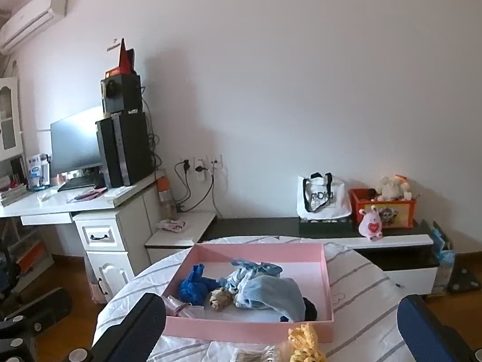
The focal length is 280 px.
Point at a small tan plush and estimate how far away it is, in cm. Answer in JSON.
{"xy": [221, 297], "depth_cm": 47.4}
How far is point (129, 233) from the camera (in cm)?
129.4
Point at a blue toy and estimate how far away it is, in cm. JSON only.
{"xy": [194, 288], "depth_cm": 48.2}
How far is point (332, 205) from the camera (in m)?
1.527
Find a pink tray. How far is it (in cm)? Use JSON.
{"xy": [301, 261], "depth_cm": 62.6}
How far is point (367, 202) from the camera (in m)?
1.462
